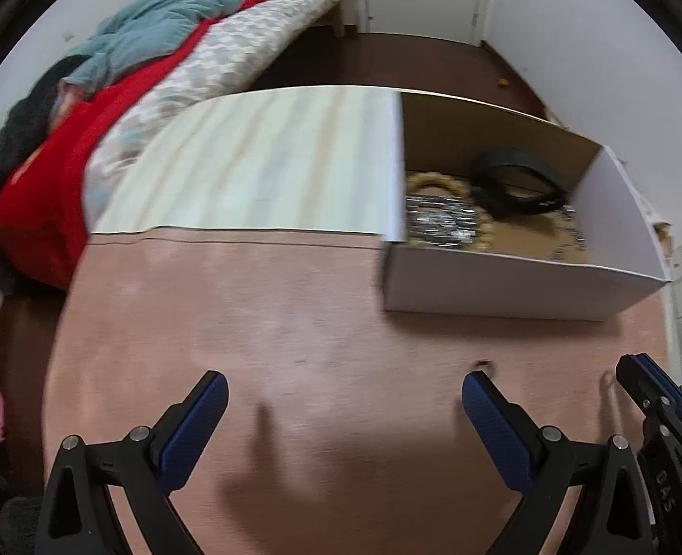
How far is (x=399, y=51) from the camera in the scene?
53.13 inches

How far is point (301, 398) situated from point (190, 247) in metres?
0.136

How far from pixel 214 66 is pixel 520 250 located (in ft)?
1.742

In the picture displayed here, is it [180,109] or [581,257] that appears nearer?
[581,257]

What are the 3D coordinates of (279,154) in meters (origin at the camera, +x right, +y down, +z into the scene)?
(-0.054, -0.109, 0.231)

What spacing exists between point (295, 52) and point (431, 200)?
1.857m

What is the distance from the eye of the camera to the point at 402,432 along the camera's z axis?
13.3 centimetres

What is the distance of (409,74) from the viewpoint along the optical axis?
1166 millimetres

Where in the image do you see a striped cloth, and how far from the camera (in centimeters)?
[257,159], 23.0 centimeters

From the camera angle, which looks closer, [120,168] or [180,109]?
[120,168]

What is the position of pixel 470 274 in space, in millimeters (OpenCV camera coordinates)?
(55, -2, 113)

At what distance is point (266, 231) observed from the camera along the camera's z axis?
19.4 cm

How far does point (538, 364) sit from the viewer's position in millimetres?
141

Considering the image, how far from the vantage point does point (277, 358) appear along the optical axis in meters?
0.155

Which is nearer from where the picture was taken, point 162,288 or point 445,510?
point 445,510

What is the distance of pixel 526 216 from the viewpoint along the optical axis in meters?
0.188

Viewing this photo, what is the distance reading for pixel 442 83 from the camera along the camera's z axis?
111.9cm

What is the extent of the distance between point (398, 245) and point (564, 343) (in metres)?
0.146
